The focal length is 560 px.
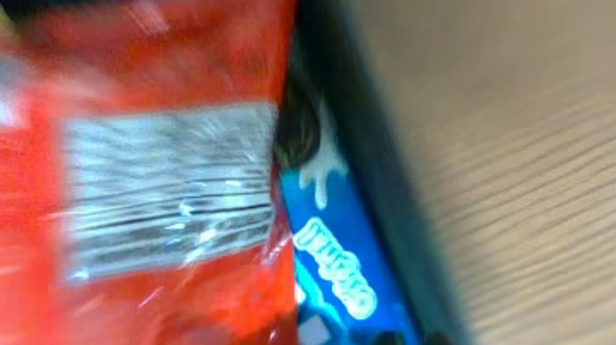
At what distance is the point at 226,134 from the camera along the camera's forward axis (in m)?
0.150

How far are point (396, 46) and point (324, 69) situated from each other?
0.091 feet

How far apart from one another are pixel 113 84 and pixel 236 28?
3.3 cm

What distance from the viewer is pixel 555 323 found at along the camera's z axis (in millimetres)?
208

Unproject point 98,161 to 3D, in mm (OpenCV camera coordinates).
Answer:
(-51, -3, 149)

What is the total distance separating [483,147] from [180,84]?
0.114 meters

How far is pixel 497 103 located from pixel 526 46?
0.025 metres

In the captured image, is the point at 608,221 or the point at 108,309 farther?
the point at 608,221

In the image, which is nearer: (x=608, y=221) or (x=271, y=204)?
(x=271, y=204)

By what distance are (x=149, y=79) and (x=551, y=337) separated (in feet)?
0.568

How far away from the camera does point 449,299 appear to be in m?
0.205

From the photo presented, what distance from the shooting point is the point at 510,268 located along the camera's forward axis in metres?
0.206

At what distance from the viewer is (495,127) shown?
0.670ft

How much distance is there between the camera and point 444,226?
20.4cm

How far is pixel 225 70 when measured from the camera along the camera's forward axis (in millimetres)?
147

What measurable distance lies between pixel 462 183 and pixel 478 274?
0.035 m

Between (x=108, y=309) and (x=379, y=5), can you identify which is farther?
(x=379, y=5)

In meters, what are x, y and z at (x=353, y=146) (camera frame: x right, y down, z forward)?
(0.017, -0.010, 0.205)

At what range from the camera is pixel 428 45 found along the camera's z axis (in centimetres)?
20.1

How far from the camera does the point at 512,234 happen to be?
20.6cm

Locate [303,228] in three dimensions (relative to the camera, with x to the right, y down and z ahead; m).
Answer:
(-0.001, 0.015, 0.157)
